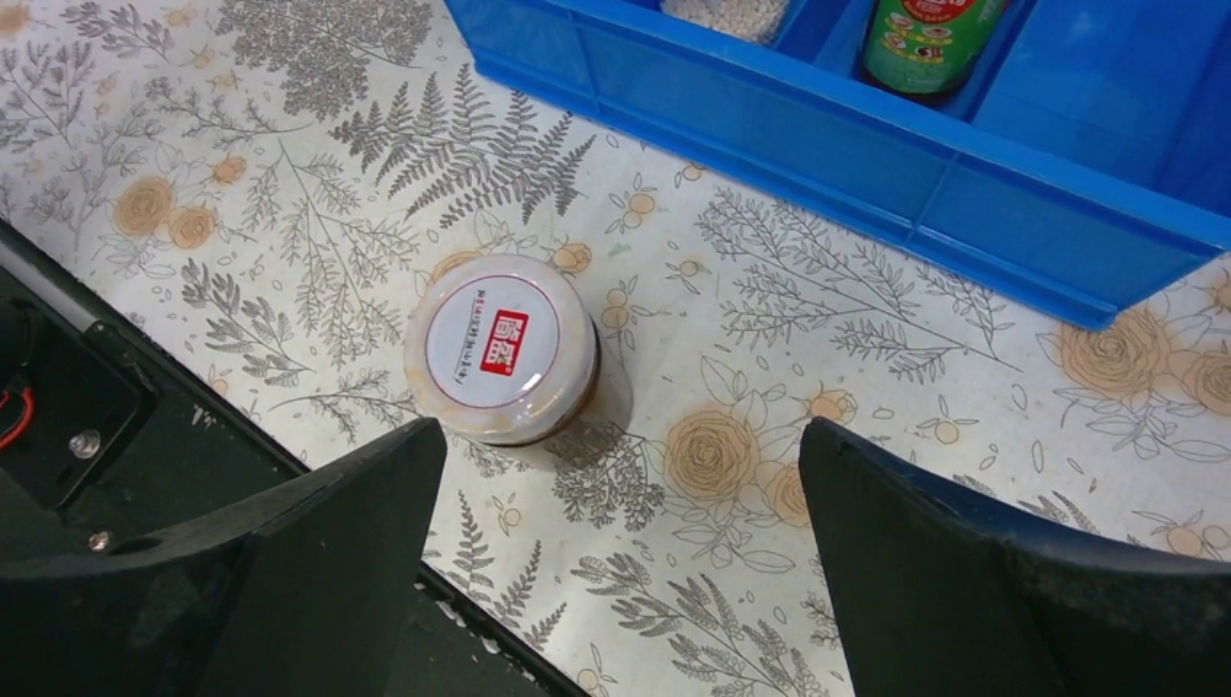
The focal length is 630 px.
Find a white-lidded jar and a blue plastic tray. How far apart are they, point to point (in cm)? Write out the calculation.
White-lidded jar: pixel (501, 337), depth ≈ 19.8 cm
Blue plastic tray: pixel (1048, 185), depth ≈ 19.6 cm
Difference across the image ≈ 17.9 cm
Depth difference = 19.8 - 19.6 = 0.2 cm
Total distance = √(difference across the image² + depth difference²) = √(17.9² + 0.2²) = 17.9 cm
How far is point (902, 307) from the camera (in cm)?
27.7
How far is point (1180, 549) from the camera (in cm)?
23.3
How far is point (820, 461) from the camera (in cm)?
13.2
